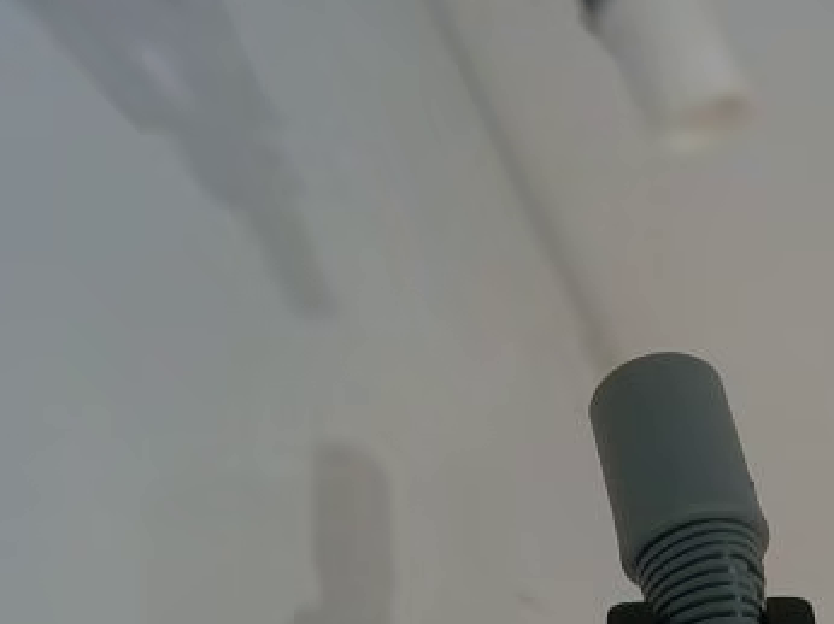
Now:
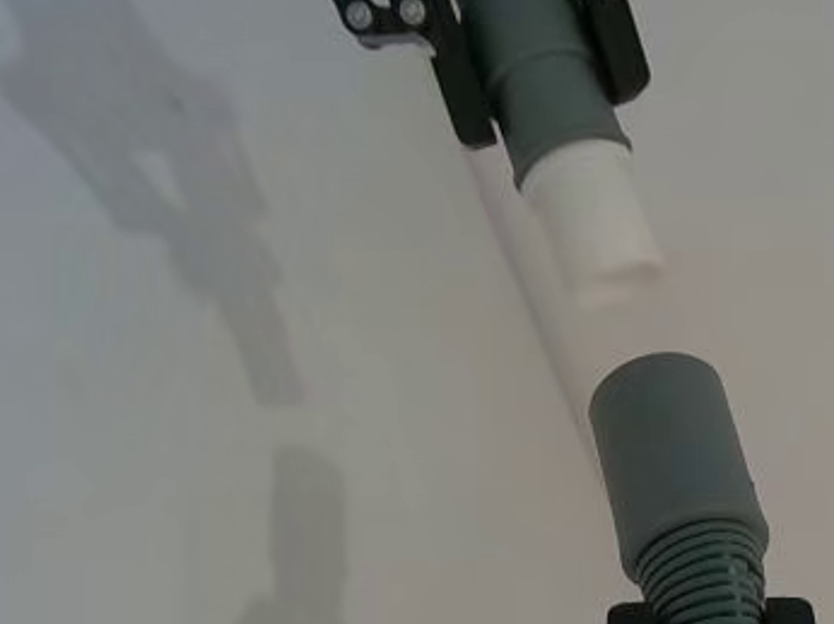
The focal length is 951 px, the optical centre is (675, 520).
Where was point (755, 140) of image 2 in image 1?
[766, 45]
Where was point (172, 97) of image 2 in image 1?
out of view
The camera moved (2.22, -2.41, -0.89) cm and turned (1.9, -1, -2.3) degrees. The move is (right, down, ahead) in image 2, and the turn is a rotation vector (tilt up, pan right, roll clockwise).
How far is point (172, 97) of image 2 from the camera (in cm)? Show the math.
Match in image 1: out of view, so can't triangulate
Estimated depth ≈ 31.6 cm
